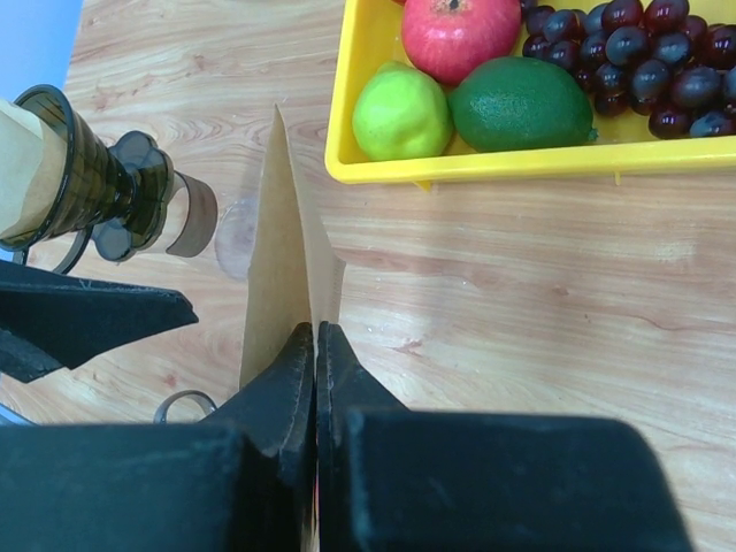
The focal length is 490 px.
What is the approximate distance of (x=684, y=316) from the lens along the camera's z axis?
0.30 metres

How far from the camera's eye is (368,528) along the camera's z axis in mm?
31

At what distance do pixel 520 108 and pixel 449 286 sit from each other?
5.18 inches

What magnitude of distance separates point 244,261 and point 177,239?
4.23 inches

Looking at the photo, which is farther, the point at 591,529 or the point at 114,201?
the point at 114,201

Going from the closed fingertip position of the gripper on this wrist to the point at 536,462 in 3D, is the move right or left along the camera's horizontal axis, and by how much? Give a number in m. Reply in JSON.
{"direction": "right", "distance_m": 0.032}

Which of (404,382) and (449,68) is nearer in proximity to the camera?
(449,68)

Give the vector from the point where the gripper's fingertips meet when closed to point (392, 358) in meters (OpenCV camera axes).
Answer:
(0.039, 0.046, 0.235)

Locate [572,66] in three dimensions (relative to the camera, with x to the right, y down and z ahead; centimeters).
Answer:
(12.5, -13.0, 31.7)

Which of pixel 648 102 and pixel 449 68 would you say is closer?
pixel 648 102

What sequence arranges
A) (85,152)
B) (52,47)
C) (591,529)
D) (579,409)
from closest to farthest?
(591,529) < (85,152) < (579,409) < (52,47)

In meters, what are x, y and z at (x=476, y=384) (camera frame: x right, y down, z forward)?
(0.074, 0.075, 0.352)

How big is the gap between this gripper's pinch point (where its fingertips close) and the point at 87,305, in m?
0.08

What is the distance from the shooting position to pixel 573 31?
320 mm

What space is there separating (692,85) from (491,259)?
14.8 cm

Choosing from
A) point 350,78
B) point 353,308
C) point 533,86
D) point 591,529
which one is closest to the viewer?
point 591,529

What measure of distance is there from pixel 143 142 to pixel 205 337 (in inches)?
8.12

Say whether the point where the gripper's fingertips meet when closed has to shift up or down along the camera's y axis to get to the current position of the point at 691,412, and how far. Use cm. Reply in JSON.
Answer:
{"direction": "down", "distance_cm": 6.0}

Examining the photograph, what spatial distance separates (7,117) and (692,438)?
0.42 m

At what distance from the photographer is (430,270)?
1.242ft

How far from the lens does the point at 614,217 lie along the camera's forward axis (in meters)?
0.33

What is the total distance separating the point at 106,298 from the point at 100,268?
1.531 feet

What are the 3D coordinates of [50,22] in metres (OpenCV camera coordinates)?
(-0.471, -0.377, 0.678)

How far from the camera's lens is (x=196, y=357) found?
1.564ft

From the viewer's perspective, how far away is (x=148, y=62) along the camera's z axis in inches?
22.90

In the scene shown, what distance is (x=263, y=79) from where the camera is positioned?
0.49 metres

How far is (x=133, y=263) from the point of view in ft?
1.78
